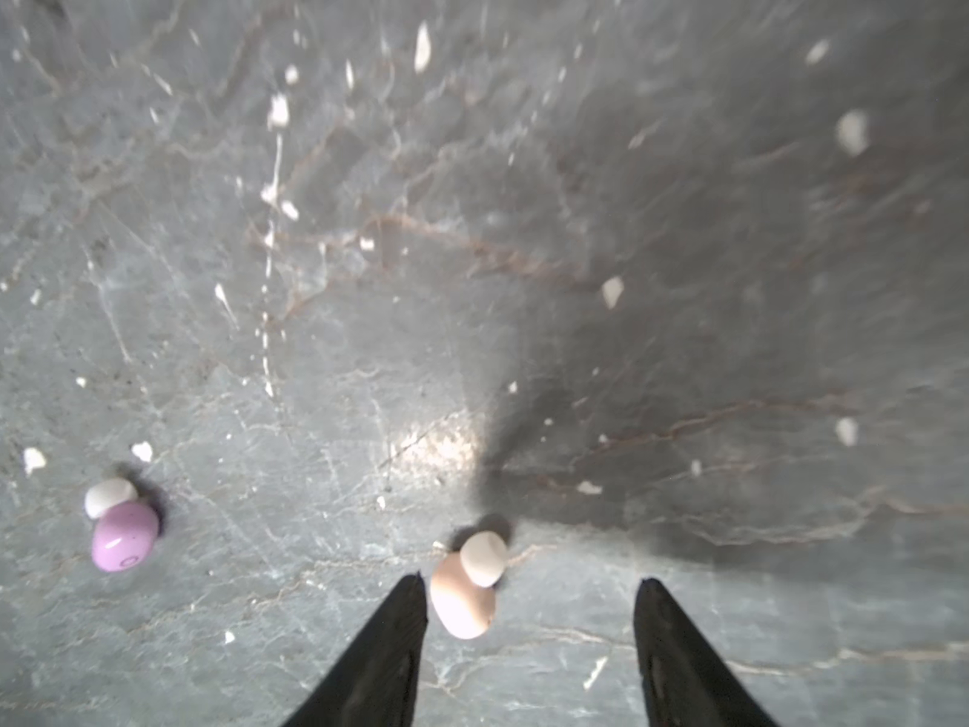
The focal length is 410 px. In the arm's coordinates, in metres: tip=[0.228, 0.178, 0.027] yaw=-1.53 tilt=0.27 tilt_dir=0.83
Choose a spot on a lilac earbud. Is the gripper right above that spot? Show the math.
Lilac earbud: pixel (124, 535)
Where the gripper would land: (551, 543)
Offset right in the image ≈ -0.134 m
Offset up in the image ≈ -0.009 m
Image right, in the arm's axes = (cos(yaw), sin(yaw)) = (cos(-1.53), sin(-1.53)) = (0.041, -0.999)
Image up, in the arm's axes = (-sin(yaw), cos(yaw)) = (0.999, 0.041)
Move = offset right * image right + offset up * image up = -0.134 * (0.041, -0.999) + (-0.009) * (0.999, 0.041) = (-0.014, 0.133) m
New position = tip + move = (0.228, 0.178) + (-0.014, 0.133) = (0.214, 0.311) m
Length of the move = sqrt((-0.014)^2 + 0.133^2) = 0.134 m
Lined up (within 0.02 m)? 0.134 >= 0.02, so no
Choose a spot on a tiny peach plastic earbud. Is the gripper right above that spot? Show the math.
Tiny peach plastic earbud: pixel (460, 603)
Where the gripper would land: (551, 543)
Offset right in the image ≈ -0.023 m
Offset up in the image ≈ -0.013 m
Image right, in the arm's axes = (cos(yaw), sin(yaw)) = (cos(-1.53), sin(-1.53)) = (0.041, -0.999)
Image up, in the arm's axes = (-sin(yaw), cos(yaw)) = (0.999, 0.041)
Move = offset right * image right + offset up * image up = -0.023 * (0.041, -0.999) + (-0.013) * (0.999, 0.041) = (-0.014, 0.022) m
New position = tip + move = (0.228, 0.178) + (-0.014, 0.022) = (0.214, 0.200) m
Length of the move = sqrt((-0.014)^2 + 0.022^2) = 0.026 m
Lined up (within 0.02 m)? 0.026 >= 0.02, so no
